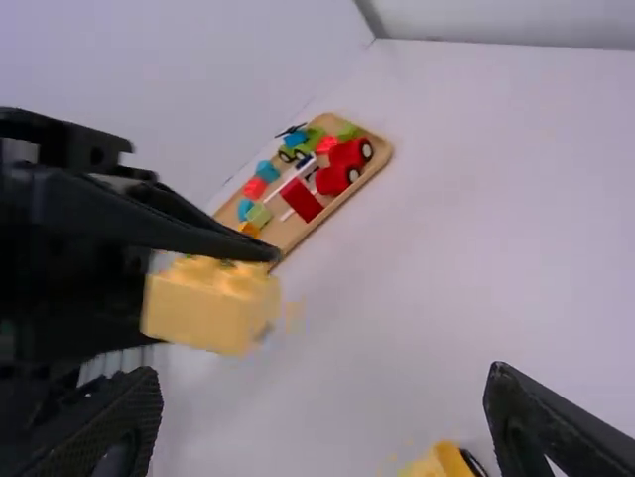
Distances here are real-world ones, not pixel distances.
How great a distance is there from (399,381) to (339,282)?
0.139 metres

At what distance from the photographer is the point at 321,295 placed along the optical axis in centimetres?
43.2

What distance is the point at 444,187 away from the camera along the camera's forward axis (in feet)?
1.375

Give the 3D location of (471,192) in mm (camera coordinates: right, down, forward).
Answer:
(154, -51, 391)

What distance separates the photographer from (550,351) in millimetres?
260

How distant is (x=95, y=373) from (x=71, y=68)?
0.501m

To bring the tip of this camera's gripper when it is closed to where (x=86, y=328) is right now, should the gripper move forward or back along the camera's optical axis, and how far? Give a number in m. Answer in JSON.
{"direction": "forward", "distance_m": 0.034}

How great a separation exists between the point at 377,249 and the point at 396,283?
57mm

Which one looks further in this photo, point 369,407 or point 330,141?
point 330,141

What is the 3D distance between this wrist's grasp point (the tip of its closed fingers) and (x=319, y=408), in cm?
27.2

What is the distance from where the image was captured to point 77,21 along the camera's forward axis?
625 mm

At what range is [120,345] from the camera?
131 mm

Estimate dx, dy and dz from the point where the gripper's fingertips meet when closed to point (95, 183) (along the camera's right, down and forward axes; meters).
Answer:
(-0.076, -0.055, 0.035)

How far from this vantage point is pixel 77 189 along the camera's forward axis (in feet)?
0.405

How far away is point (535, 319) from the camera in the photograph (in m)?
0.278

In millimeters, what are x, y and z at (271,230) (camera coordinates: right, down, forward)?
(-71, -20, 587)

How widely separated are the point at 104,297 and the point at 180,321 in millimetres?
51

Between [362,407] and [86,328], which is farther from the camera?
[362,407]

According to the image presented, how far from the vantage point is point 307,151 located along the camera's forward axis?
626mm

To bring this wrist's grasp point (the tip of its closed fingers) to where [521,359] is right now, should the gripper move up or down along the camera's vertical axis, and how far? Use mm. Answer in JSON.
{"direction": "down", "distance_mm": 46}

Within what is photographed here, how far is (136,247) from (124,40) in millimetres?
645

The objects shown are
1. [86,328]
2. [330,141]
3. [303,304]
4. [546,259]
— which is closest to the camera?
[86,328]

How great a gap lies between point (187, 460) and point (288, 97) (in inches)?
26.21

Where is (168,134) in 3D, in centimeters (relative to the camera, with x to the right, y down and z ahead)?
(-29.0, -20.9, 74.6)

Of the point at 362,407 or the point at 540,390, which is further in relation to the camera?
the point at 362,407

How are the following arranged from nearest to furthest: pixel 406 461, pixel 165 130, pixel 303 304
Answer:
pixel 406 461 → pixel 303 304 → pixel 165 130

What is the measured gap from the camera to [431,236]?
0.389m
